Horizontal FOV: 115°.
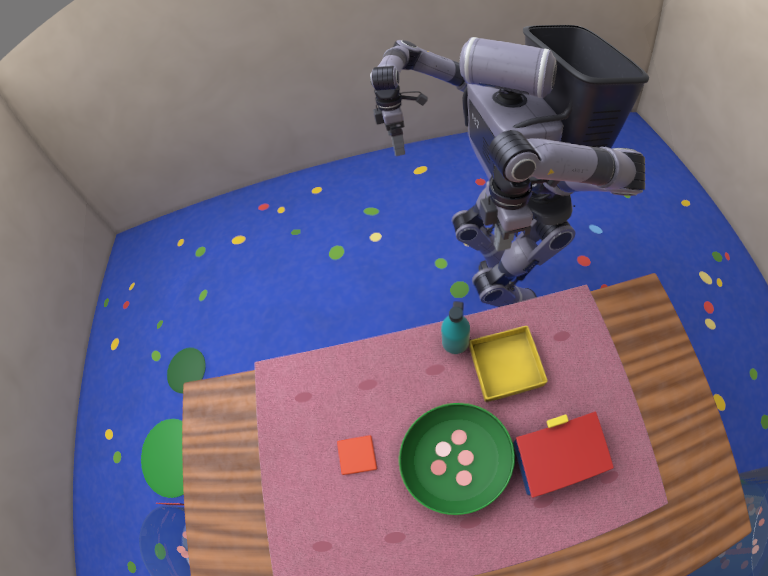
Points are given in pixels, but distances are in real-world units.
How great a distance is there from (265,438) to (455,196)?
1838 mm

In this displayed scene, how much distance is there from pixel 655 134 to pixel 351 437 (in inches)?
124.20

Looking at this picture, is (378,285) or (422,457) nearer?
(422,457)

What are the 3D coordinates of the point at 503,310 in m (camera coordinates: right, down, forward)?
(0.323, 0.061, 1.004)

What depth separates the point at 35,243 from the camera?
179.8cm

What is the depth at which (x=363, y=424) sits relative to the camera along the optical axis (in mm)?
904

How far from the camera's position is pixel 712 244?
181.3cm

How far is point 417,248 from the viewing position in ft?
6.997

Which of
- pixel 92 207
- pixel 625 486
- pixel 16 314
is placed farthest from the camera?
pixel 92 207

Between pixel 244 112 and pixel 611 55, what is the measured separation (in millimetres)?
2102

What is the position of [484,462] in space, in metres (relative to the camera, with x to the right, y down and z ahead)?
(0.233, 0.405, 0.809)

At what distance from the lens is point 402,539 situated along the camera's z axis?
74.3 cm

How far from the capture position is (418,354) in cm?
97.9

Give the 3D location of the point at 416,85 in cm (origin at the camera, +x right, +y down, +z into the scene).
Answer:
(21.0, -131.0, 224.4)

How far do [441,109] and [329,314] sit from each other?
62.45 inches

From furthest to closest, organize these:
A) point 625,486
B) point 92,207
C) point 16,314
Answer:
1. point 92,207
2. point 16,314
3. point 625,486

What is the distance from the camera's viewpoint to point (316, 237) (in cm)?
229.7

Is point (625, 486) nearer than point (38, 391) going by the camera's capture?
Yes

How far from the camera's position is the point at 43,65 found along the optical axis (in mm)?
1414

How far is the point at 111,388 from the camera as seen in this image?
6.436 ft

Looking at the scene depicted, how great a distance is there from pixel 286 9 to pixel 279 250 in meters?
1.441

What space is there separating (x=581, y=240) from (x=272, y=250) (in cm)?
184.7

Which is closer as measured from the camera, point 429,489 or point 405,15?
point 429,489
